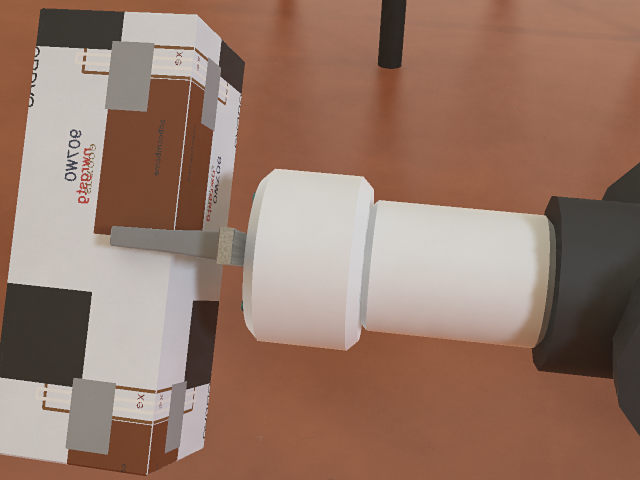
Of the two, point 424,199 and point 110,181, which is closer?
point 110,181

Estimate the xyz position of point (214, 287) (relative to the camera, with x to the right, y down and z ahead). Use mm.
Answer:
(-48, 21, 406)

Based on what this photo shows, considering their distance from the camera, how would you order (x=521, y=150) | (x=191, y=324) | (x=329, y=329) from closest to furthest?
1. (x=329, y=329)
2. (x=191, y=324)
3. (x=521, y=150)

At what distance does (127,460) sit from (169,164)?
115 mm

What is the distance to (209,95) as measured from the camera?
1.233 feet

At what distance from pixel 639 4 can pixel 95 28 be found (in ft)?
3.78

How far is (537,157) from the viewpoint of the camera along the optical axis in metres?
0.84

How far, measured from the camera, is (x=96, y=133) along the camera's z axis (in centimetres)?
35.8

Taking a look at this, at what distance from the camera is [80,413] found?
351 millimetres

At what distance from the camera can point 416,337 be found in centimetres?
58.7

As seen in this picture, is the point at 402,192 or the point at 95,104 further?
the point at 402,192

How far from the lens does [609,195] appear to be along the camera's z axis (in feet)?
1.30

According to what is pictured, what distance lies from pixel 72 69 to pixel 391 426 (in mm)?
269

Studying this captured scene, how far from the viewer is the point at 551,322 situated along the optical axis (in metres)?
0.35

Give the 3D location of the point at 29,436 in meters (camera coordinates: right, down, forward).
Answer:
(-0.114, 0.077, 0.355)

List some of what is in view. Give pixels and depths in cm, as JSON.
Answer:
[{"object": "box", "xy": [92, 301], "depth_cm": 35.4}]

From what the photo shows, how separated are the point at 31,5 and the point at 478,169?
721 millimetres

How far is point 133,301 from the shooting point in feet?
1.15
